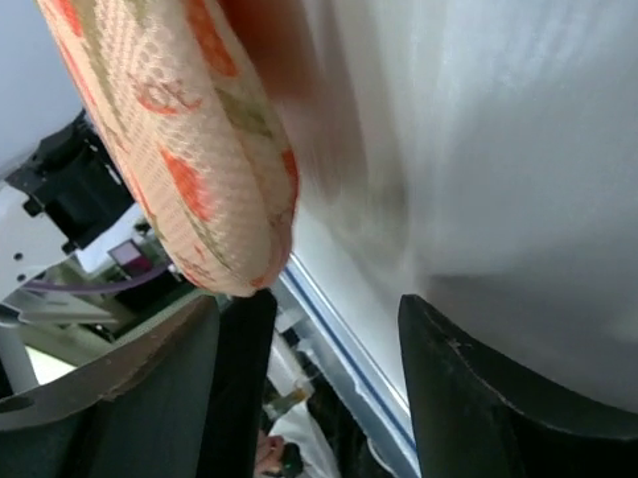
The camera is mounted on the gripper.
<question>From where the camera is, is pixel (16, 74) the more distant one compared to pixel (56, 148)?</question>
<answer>Yep</answer>
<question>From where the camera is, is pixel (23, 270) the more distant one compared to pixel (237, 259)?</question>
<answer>Yep</answer>
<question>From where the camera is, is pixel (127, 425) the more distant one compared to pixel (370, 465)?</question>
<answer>Nope</answer>
